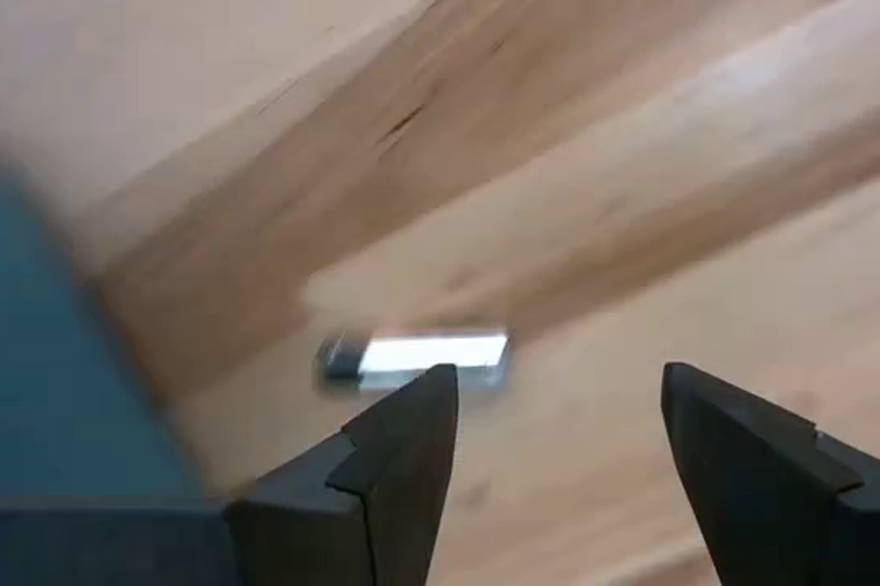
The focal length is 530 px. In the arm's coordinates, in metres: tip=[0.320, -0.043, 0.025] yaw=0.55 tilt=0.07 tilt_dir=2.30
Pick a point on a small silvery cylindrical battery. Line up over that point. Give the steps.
Small silvery cylindrical battery: at (374, 360)
Spot straight below the gripper: (559, 331)
Error right in the image ≈ -0.052 m
Error up in the image ≈ -0.009 m
Image right, in the arm's axes = (cos(yaw), sin(yaw)) = (cos(0.55), sin(0.55)) = (0.853, 0.523)
Image up, in the arm's axes = (-sin(yaw), cos(yaw)) = (-0.523, 0.853)
Move = error right * image right + error up * image up = -0.052 * (0.853, 0.523) + (-0.009) * (-0.523, 0.853) = (-0.040, -0.035) m
New position = tip + move = (0.320, -0.043) + (-0.040, -0.035) = (0.280, -0.078) m
Distance to move = sqrt((-0.040)^2 + (-0.035)^2) = 0.053 m
Already lined up (within 0.02 m)? 0.053 >= 0.02, so no
